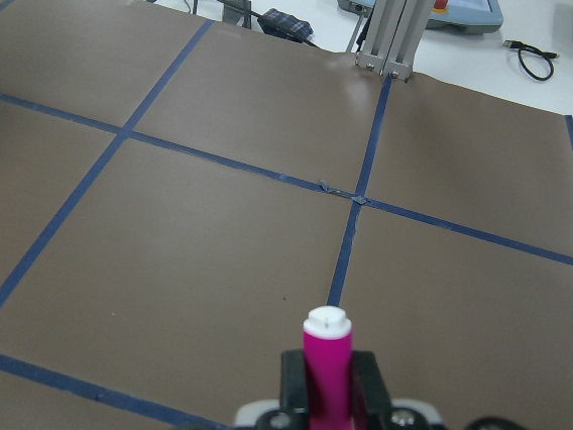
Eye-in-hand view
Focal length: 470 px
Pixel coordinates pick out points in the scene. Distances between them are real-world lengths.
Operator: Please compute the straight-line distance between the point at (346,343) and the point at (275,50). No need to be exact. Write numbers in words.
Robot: Fifty-two centimetres.
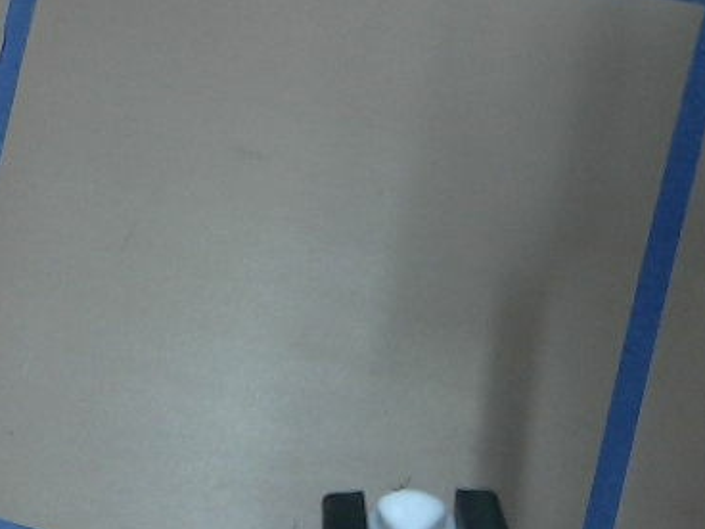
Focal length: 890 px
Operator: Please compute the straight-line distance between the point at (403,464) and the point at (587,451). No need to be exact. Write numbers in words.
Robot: Six centimetres.
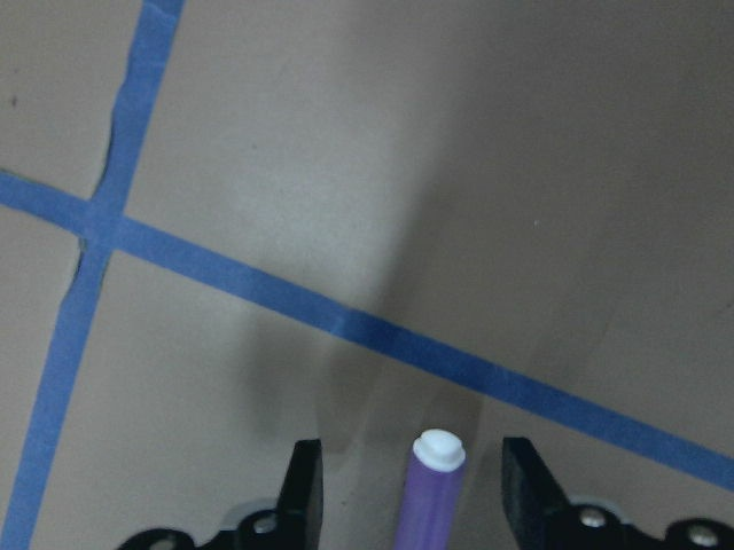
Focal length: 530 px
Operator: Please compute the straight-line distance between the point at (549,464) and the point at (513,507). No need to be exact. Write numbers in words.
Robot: Two centimetres.
